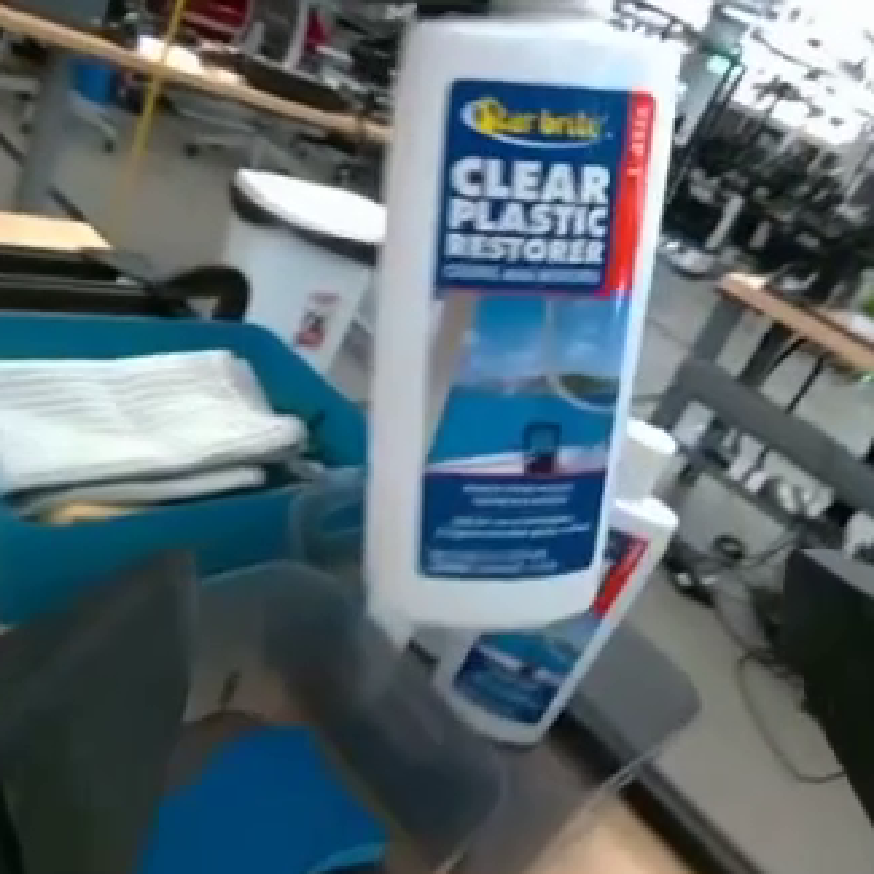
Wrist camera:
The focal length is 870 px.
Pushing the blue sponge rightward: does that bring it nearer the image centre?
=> Yes.
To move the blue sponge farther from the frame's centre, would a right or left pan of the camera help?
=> Right.
